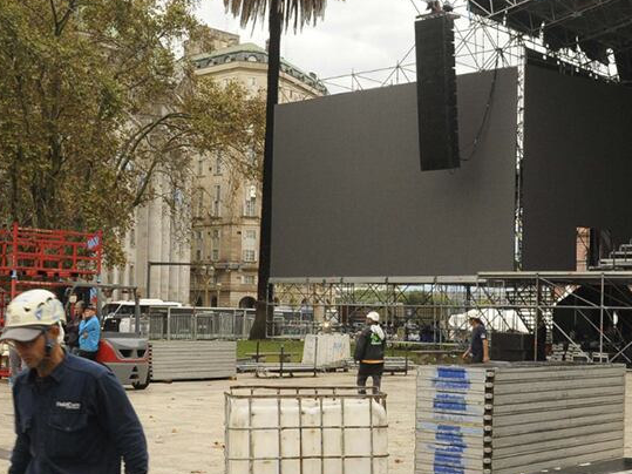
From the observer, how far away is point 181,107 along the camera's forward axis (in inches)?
1504

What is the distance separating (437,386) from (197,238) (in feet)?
212

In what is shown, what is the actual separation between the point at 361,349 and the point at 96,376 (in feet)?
41.9

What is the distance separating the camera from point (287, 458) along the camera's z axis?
8.15 m

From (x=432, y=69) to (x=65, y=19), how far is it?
12.2 meters

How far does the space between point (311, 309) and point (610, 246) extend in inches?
632

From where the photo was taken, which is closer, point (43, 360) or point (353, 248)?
point (43, 360)

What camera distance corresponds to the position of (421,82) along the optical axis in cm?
3576

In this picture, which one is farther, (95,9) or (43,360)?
(95,9)

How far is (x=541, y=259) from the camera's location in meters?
34.9

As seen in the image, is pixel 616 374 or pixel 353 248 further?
pixel 353 248

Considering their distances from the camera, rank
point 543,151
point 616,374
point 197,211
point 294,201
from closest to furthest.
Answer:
1. point 616,374
2. point 543,151
3. point 294,201
4. point 197,211

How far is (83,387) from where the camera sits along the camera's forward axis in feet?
15.3

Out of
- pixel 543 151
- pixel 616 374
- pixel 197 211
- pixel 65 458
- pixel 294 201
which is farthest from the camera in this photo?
pixel 197 211

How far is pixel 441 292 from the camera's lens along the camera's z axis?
146 ft

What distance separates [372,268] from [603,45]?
12112mm

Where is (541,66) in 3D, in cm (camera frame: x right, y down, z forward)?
(797, -604, 3594)

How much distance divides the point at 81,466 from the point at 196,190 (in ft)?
123

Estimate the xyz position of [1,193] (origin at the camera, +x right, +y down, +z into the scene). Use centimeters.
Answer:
(-1013, -139, 3521)

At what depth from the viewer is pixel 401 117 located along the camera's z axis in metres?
39.2

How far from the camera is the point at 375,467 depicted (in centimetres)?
825

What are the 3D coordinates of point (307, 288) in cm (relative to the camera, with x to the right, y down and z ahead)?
(-30, 224, 4526)

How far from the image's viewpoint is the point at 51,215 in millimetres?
34777
